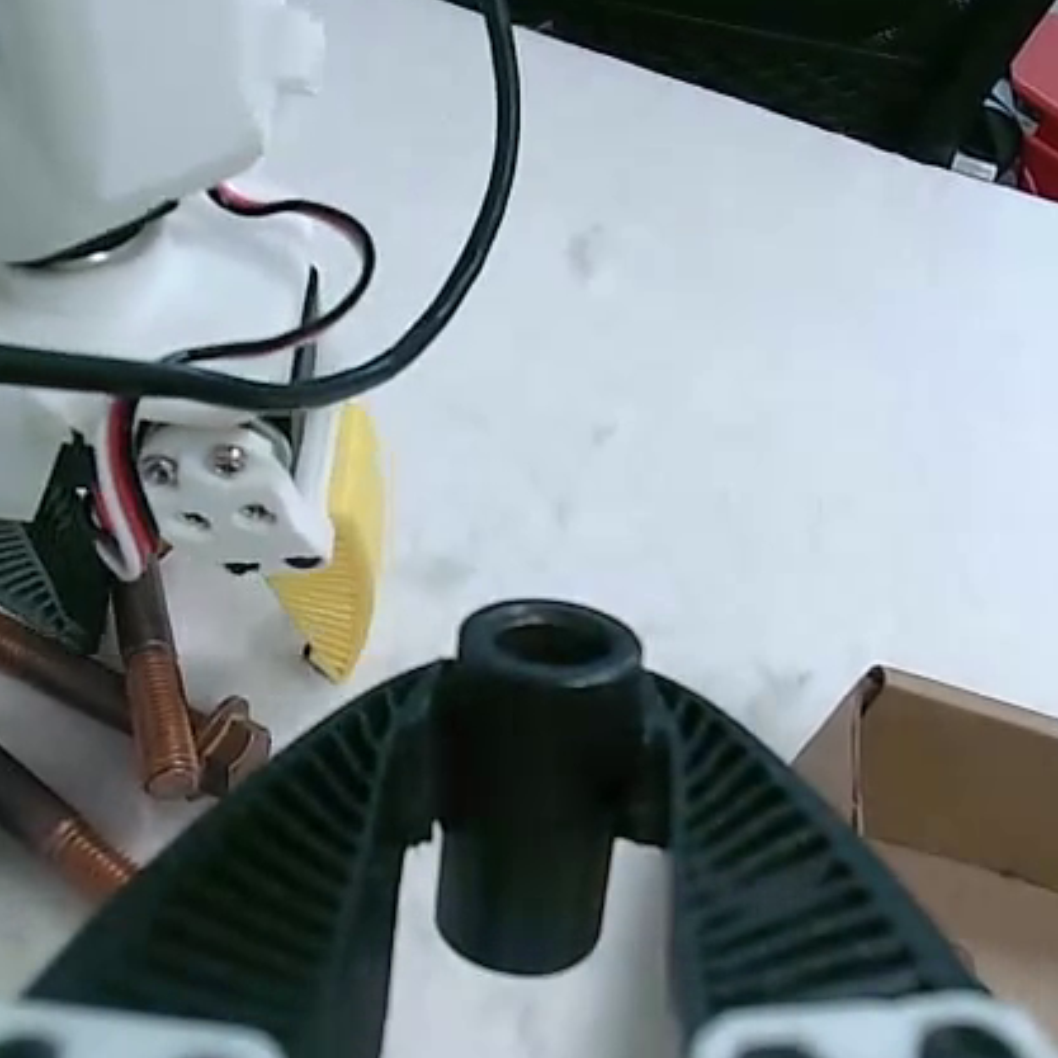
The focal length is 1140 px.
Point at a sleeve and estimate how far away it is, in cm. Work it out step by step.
Position in the image: (541, 790)
Opposite edges: (548, 602), (553, 972)
Apparent size = √((553 - 548)² + (972 - 602)²) = 370 px
Real size ≈ 4.2 cm
Distance from the camera = focal length · real size / apparent size = 1140 · 4.2 / 370 = 12.9 cm
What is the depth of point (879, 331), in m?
0.40
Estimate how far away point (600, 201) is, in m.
0.41
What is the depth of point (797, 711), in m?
0.28
